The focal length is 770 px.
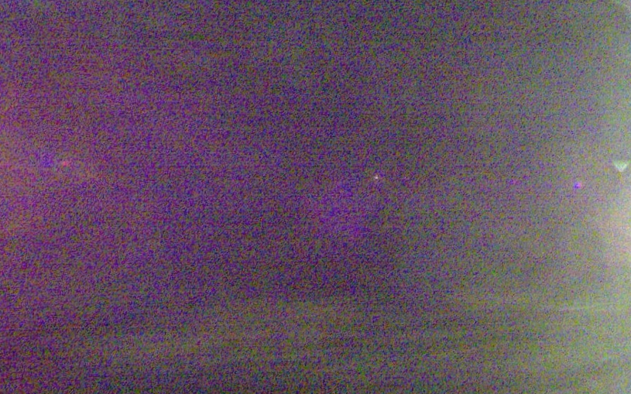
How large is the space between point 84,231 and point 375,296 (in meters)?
3.24

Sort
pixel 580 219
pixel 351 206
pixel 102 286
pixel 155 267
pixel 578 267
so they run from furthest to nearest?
pixel 580 219 → pixel 351 206 → pixel 578 267 → pixel 155 267 → pixel 102 286

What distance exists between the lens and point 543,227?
469 inches

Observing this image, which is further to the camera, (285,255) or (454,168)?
(454,168)

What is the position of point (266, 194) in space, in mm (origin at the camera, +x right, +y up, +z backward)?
(-587, 34, -10048)

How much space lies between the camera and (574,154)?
15.6 m

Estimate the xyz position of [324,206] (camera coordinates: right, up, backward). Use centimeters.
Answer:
(16, -12, -1090)

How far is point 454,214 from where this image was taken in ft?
37.2

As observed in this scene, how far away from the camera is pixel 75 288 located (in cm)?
773

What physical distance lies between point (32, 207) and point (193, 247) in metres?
1.70

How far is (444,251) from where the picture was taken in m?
10.2

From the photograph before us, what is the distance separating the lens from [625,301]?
905 centimetres

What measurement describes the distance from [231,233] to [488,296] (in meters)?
3.24

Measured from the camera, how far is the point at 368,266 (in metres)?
9.81

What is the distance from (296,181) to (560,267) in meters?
3.79

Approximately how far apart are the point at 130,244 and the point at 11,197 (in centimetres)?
138

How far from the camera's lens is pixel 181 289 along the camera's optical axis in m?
8.21

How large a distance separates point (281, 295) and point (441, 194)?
14.0 ft

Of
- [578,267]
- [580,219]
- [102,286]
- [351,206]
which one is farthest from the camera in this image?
[580,219]

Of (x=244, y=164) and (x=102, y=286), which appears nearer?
(x=102, y=286)

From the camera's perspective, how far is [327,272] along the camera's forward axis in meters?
9.40

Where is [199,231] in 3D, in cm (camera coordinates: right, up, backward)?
(-134, -38, -952)

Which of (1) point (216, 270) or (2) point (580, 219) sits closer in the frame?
(1) point (216, 270)
